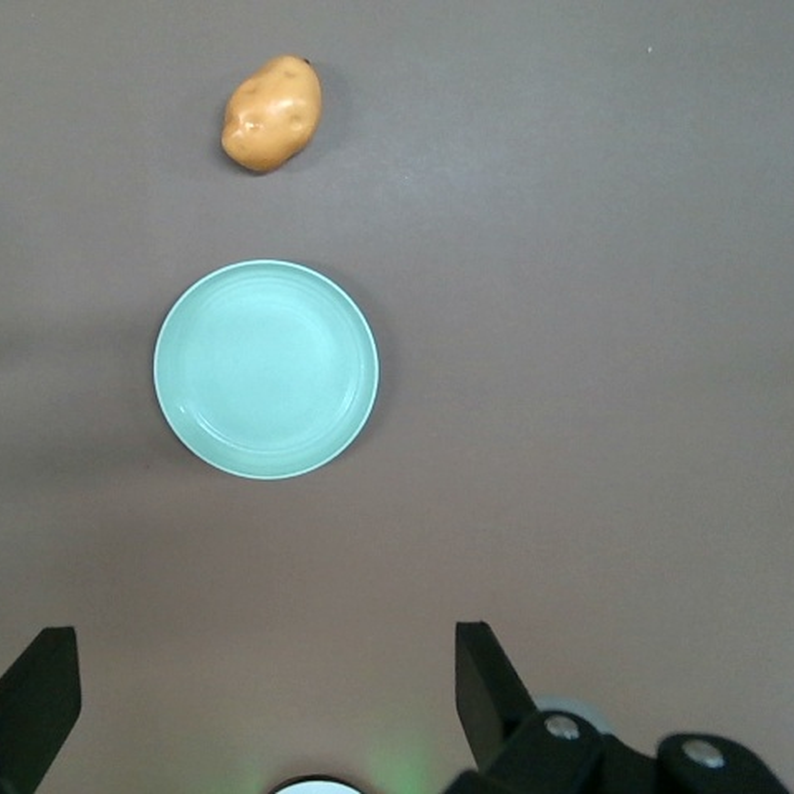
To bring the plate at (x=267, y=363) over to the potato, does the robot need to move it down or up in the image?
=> up
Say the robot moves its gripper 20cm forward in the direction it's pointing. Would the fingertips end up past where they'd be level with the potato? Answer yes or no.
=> no
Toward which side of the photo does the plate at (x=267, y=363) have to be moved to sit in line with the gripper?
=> right
